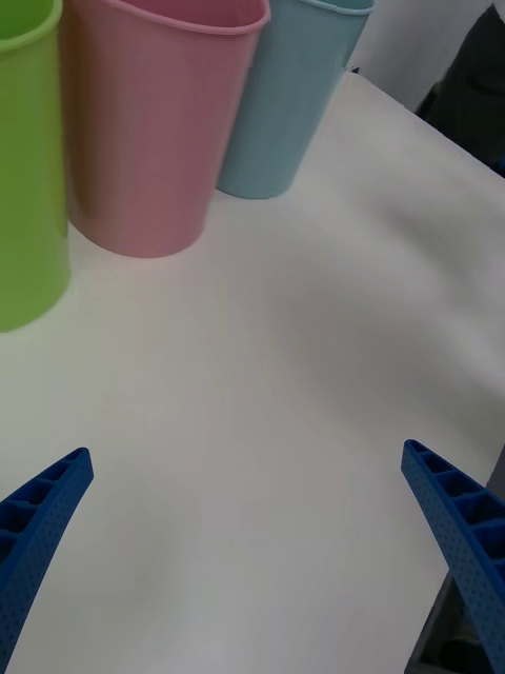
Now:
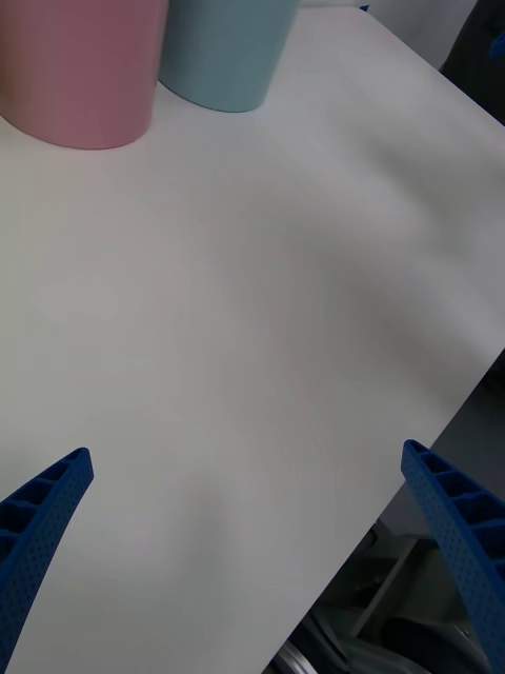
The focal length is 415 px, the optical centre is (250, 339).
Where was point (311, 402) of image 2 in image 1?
[383, 469]
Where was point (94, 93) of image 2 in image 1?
[170, 217]
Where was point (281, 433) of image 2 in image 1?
[364, 500]
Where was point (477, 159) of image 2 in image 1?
[476, 209]
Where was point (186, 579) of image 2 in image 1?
[317, 639]
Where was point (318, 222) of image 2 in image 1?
[357, 297]
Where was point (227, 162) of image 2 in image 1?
[272, 250]
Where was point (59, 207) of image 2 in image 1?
[149, 317]
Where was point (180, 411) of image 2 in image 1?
[283, 492]
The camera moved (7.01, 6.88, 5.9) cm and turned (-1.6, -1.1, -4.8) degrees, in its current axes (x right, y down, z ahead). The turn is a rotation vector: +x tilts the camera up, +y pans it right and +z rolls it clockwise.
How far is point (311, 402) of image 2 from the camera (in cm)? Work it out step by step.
In image 1: (383, 469)
Lens distortion: small
With the camera's turn undone = (383, 469) rotated by (1.6, 1.1, 4.8) degrees = (380, 468)
Parallax in x = 380 - 311 = 69 px
Pixels from centre = 380 - 250 = 130 px
Depth = (focal length · move right - pixels from centre · move ahead) / parallax = (415 · 7.01 - 130 · 5.9) / 69 = (2909.15 - 767) / 69 = 2142.15 / 69 = 31.0 cm
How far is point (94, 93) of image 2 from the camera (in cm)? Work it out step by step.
In image 1: (170, 217)
Lens distortion: small
With the camera's turn undone = (170, 217) rotated by (1.6, 1.1, 4.8) degrees = (189, 199)
Parallax in y = 199 - 93 = 106 px
Pixels from centre = 199 - 339 = -140 px
Depth = (focal length · move down - pixels from centre · move ahead) / parallax = (415 · 6.88 - (-140) · 5.9) / 106 = (2855.2 - (-826)) / 106 = 3681.2 / 106 = 34.7 cm
